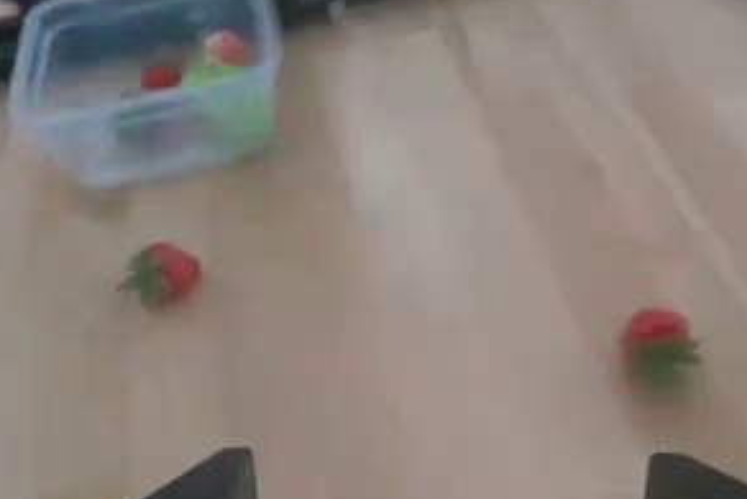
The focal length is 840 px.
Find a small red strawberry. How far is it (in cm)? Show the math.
Location: (162, 272)
Edge pixels: (134, 259), (191, 293)
Size in the image = √((191 − 134)² + (293 − 259)²) = 66 px
Actual size ≈ 3.9 cm
Distance = focal length × actual size ÷ size in the image = 840 × 3.9 ÷ 66 = 49.6 cm
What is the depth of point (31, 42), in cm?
56.8
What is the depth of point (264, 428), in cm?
41.6
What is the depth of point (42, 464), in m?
0.42
